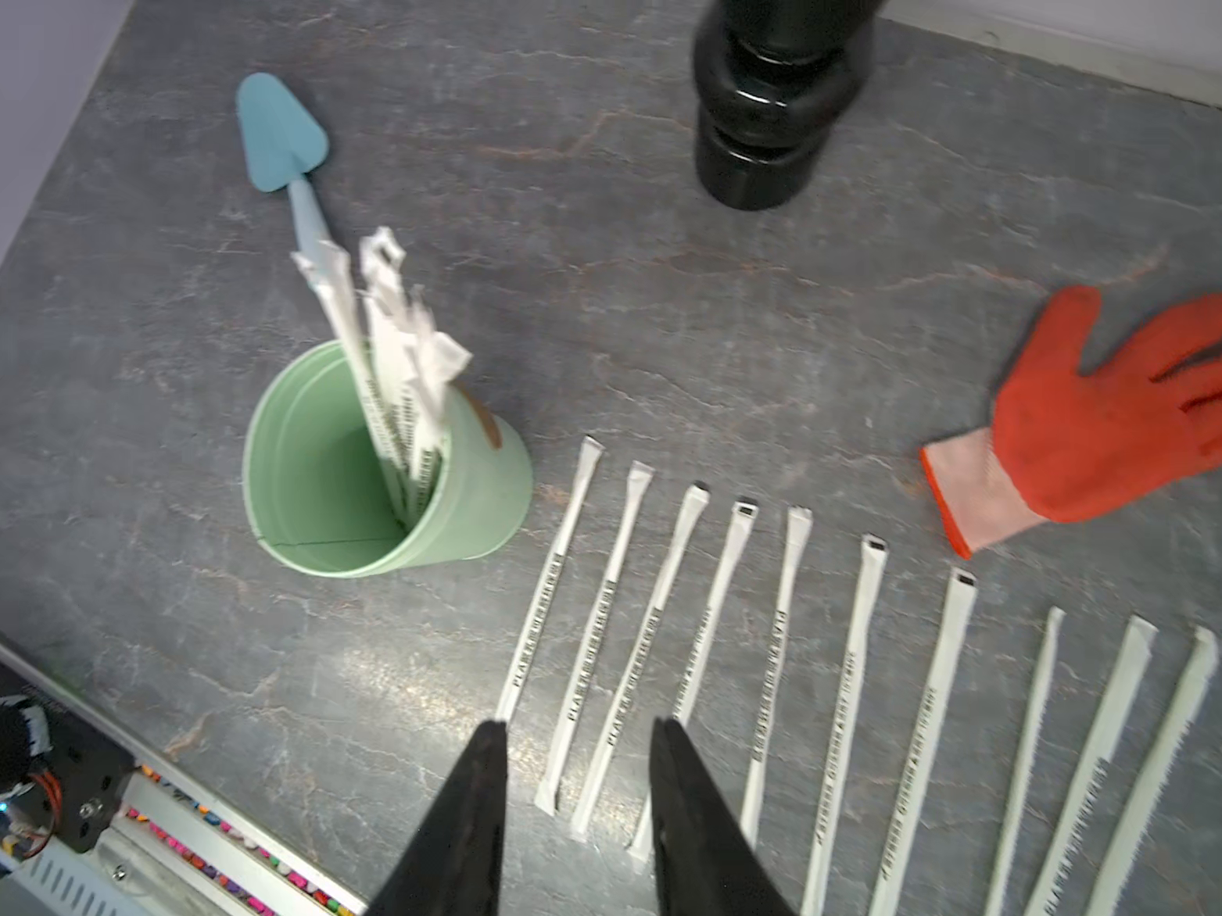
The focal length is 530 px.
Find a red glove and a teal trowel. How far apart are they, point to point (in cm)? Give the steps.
Red glove: pixel (1082, 444), depth ≈ 32.4 cm
Teal trowel: pixel (284, 138), depth ≈ 44.8 cm
Offset in the image plane ≈ 61.1 cm
Depth offset = 44.8 - 32.4 = 12.4 cm
Total distance = sqrt(offset in the image plane^2 + depth offset^2) = sqrt(61.1^2 + 12.4^2) = 62.3 cm
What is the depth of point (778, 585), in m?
0.352
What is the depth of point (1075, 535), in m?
0.330
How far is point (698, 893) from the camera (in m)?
0.061
